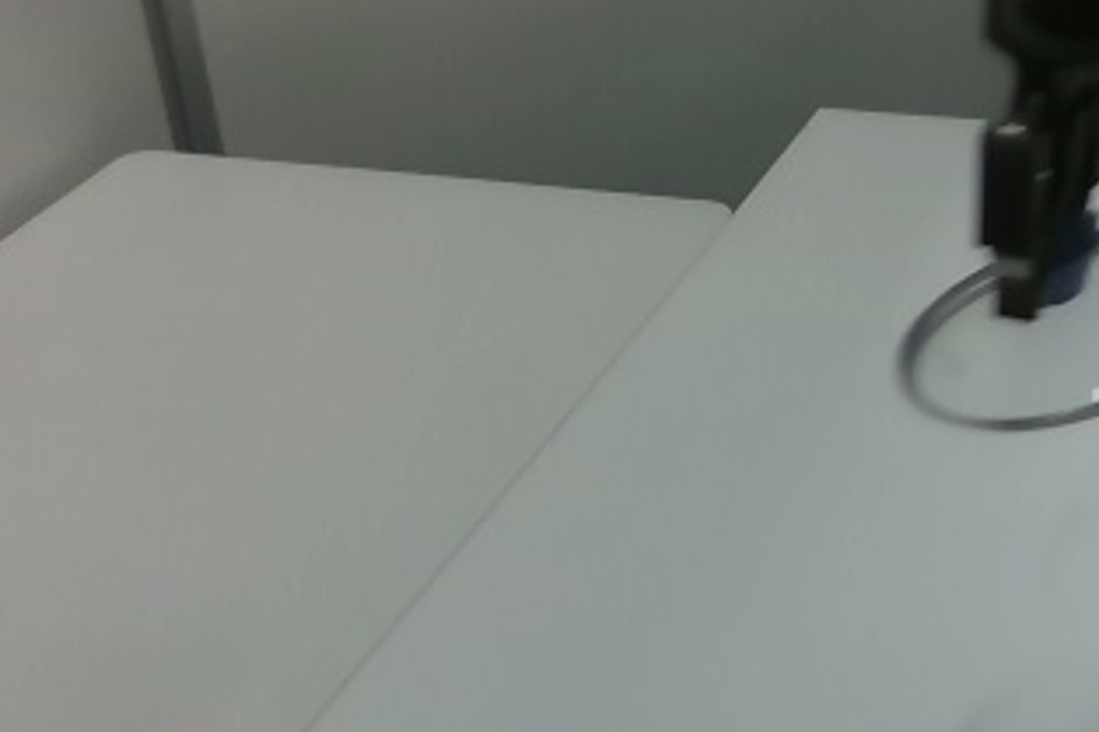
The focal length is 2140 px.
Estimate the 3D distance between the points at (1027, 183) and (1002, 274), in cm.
6.2
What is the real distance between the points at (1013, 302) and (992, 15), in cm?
13.1
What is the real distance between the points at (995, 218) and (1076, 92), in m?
0.067
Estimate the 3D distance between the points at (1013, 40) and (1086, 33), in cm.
3.3
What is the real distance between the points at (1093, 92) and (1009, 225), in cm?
7.9
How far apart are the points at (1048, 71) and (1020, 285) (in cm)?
10.0
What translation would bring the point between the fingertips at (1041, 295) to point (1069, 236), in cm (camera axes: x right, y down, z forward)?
1.5, -3.1, 0.8
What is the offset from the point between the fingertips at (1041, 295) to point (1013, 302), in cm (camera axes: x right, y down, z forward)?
-1.9, 1.0, -3.5
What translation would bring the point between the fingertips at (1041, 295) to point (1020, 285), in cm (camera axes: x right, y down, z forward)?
-1.7, 0.3, -4.3
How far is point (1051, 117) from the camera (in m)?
0.951
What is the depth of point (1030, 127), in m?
0.944
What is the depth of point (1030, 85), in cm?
95.1
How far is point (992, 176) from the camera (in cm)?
95.2
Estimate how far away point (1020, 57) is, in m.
0.949
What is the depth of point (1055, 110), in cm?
95.1
